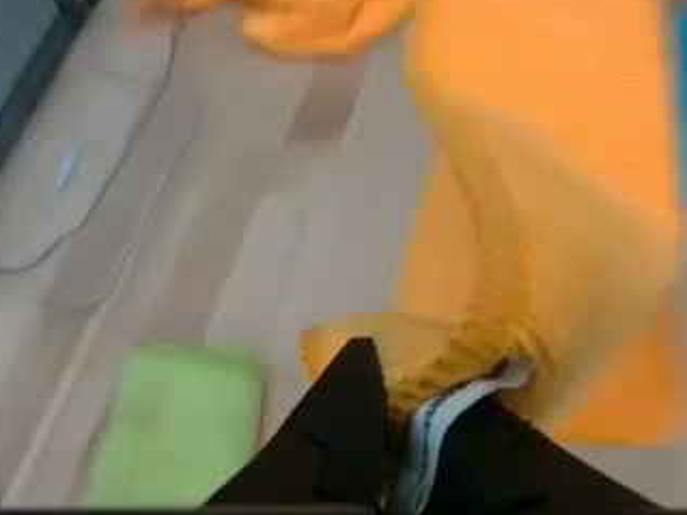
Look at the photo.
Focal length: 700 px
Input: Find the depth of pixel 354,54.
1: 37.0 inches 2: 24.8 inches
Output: 2: 24.8 inches
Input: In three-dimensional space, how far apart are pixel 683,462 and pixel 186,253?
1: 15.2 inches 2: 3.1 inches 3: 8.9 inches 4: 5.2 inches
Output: 1: 15.2 inches
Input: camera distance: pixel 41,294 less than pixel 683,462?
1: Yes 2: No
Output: 2: No
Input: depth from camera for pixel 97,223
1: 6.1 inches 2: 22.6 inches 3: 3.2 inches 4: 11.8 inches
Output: 2: 22.6 inches
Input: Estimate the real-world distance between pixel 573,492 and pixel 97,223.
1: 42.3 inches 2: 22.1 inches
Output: 2: 22.1 inches
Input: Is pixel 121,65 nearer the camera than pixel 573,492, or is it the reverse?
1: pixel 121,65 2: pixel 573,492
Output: 2: pixel 573,492
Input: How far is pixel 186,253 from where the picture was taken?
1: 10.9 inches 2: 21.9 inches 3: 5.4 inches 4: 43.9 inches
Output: 2: 21.9 inches
